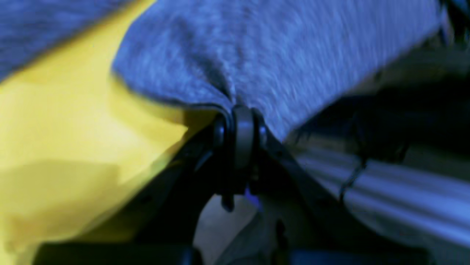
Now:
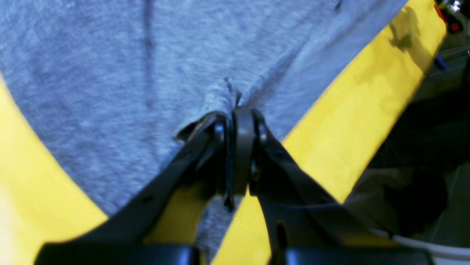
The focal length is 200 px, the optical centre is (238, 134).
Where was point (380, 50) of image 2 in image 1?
out of view
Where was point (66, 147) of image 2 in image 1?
out of view
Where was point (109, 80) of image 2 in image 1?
out of view
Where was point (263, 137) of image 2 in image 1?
on the gripper
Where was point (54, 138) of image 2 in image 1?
out of view
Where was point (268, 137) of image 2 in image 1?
on the gripper
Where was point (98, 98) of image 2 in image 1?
out of view
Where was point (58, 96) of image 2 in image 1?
out of view
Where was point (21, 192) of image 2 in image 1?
out of view
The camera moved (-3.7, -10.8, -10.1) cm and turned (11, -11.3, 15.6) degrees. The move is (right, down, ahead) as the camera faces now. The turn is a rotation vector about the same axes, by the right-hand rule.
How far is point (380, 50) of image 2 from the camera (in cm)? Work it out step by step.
Same point in image 1: out of view, so can't triangulate
Estimated depth: about 32.4 cm
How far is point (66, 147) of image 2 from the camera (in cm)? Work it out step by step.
Same point in image 1: out of view, so can't triangulate
Estimated depth: about 15.8 cm
